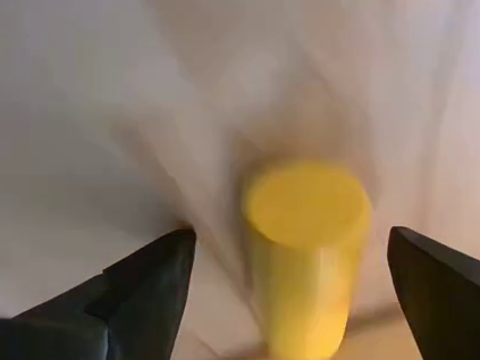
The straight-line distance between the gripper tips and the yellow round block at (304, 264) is 0.020 metres.
